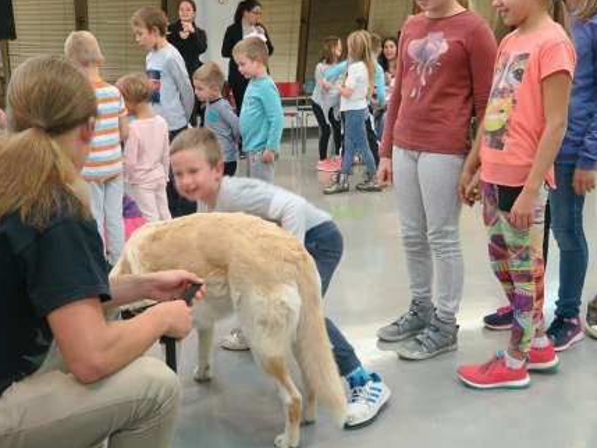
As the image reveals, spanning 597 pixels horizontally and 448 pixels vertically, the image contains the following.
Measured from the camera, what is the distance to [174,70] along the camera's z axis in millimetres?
5139

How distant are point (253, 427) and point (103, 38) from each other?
27.1 feet

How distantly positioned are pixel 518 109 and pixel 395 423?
4.17 ft

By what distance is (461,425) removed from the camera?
255 cm

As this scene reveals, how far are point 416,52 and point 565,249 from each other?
1.12m

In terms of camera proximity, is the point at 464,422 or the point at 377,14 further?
the point at 377,14

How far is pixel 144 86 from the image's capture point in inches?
168

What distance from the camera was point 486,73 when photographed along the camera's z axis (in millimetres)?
2827

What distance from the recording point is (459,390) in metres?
2.83

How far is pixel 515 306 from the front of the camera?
2813mm

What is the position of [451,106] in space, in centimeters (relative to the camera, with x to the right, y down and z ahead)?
(64, -49, 289)

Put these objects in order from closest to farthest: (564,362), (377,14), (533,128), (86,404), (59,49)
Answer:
(86,404) < (533,128) < (564,362) < (59,49) < (377,14)

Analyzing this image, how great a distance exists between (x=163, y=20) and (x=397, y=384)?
11.2ft

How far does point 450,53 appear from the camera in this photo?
2838mm

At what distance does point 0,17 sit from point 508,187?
7.49m

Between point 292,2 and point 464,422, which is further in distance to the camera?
point 292,2

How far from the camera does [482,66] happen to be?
2823 millimetres

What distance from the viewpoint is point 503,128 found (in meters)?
2.62

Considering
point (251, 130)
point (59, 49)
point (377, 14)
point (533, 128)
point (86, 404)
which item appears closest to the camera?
point (86, 404)

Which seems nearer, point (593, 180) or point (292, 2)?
point (593, 180)

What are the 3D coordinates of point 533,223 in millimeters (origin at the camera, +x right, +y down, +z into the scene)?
(925, -2, 2681)

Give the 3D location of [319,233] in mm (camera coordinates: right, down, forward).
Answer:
(82, 37, 2670)

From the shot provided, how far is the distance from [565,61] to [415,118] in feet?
2.29
